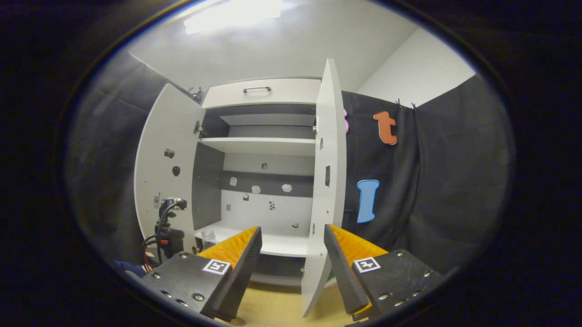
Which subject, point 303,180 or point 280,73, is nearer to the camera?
point 303,180

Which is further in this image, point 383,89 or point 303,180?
point 383,89

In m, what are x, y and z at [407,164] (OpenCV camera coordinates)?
(0.745, -0.016, 0.718)

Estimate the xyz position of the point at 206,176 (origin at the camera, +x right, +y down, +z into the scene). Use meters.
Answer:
(-0.405, 0.054, 0.602)

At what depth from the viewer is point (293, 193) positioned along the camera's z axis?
29.26 inches

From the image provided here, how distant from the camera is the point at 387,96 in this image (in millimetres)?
1077

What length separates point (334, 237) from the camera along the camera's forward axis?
0.113m

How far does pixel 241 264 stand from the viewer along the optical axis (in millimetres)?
73

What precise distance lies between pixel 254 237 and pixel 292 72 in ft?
5.951

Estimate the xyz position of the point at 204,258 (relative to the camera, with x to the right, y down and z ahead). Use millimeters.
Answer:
(-59, 71, 66)

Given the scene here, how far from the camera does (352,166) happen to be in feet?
2.483

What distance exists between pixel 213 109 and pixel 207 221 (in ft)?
1.985

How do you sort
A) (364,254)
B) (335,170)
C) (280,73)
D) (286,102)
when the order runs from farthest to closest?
(280,73), (286,102), (335,170), (364,254)

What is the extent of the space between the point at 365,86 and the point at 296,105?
65.25 inches

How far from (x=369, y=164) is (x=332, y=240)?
0.765 meters

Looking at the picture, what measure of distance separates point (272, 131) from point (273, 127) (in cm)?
3.1

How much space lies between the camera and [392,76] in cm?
95.5

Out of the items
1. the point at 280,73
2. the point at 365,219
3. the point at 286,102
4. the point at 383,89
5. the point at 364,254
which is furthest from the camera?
the point at 280,73

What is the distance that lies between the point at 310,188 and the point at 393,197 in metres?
0.528

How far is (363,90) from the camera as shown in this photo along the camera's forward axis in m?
1.501

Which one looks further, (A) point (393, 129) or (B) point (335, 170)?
(A) point (393, 129)

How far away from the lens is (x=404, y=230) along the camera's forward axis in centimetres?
67.5

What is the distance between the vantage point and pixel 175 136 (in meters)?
0.370
